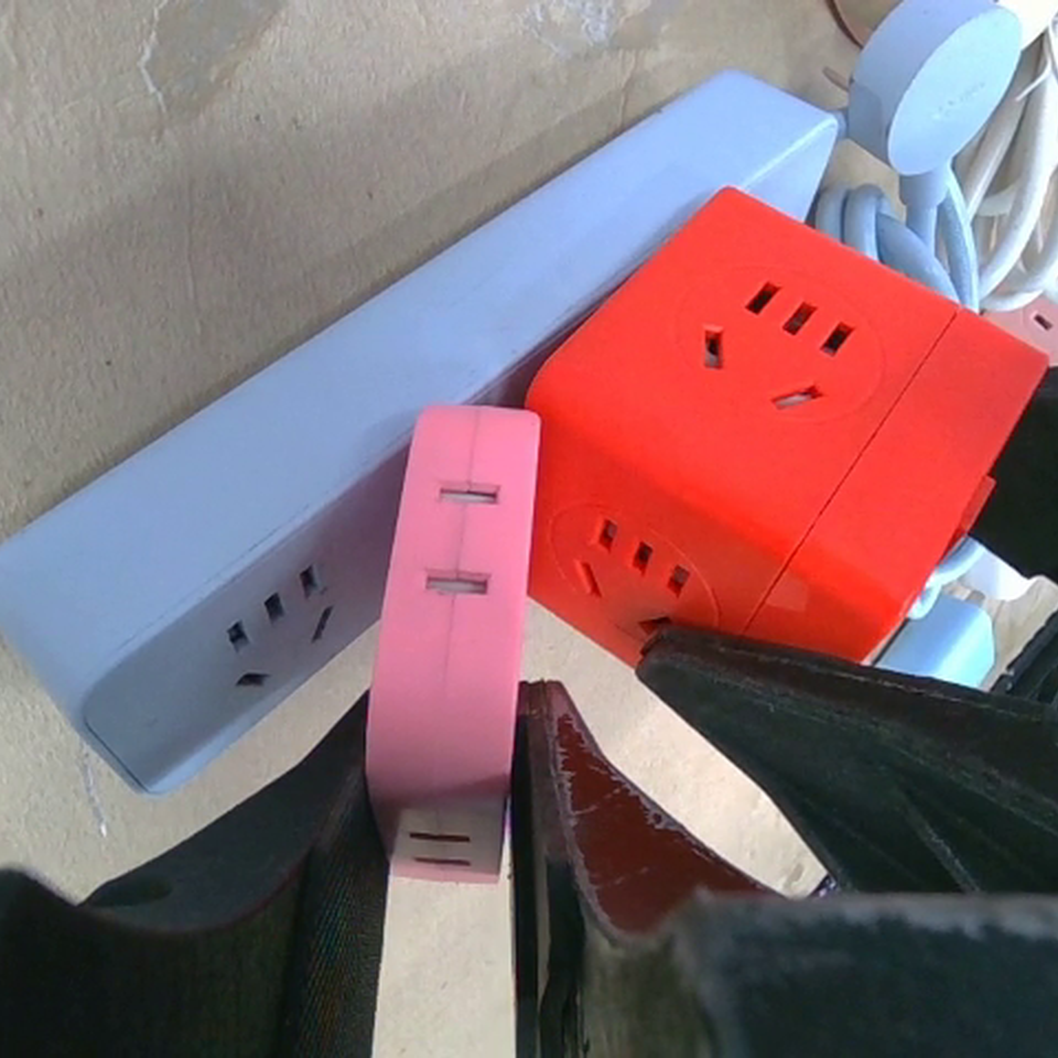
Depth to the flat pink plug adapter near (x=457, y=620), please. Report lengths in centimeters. About 10.7 cm
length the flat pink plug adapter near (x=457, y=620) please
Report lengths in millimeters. About 59 mm
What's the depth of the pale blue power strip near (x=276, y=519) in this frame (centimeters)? About 12.4 cm
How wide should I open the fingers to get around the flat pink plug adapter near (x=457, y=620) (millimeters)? About 16 mm
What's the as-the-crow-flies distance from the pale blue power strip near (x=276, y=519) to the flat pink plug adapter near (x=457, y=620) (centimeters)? About 3.2 cm
